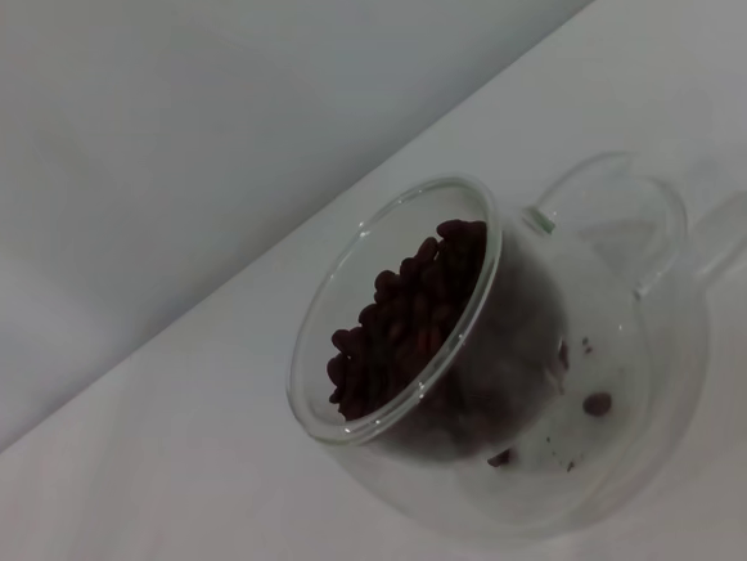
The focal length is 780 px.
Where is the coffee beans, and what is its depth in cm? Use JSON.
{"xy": [406, 310], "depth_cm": 23.5}
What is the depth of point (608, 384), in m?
0.23
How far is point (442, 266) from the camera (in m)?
0.23
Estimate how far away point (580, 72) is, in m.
0.34
